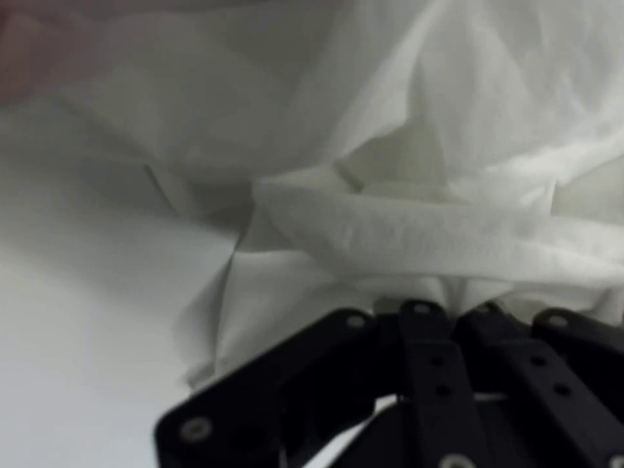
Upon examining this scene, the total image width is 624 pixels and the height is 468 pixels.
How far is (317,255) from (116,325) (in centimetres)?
10.0

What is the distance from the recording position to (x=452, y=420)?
0.255ft

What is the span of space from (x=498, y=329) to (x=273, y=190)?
7.1 cm

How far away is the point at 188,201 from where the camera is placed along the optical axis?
0.530 feet

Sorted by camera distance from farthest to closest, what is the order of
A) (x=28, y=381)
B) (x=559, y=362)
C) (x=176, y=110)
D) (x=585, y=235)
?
(x=28, y=381)
(x=176, y=110)
(x=585, y=235)
(x=559, y=362)

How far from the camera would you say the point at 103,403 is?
8.45 inches

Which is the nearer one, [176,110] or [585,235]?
[585,235]

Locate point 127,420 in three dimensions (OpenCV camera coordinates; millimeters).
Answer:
(-85, 86, 223)

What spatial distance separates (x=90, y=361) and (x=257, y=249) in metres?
0.093

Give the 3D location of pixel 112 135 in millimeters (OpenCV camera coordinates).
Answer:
(-59, -29, 145)

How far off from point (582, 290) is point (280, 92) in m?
0.103

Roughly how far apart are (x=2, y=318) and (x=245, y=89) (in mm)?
126

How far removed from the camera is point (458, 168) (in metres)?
0.127

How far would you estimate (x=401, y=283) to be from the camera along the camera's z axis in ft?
0.424

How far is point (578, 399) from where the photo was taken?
84 millimetres

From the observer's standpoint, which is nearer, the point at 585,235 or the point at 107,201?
the point at 585,235

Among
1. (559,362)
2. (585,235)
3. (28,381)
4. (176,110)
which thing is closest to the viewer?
(559,362)

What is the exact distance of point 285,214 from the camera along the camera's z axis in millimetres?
135

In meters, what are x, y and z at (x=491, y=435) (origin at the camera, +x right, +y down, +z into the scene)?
(0.032, 0.036, 0.084)

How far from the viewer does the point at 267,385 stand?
0.318 feet

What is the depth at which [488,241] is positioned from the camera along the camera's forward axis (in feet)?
0.394

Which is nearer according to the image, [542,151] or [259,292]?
[542,151]
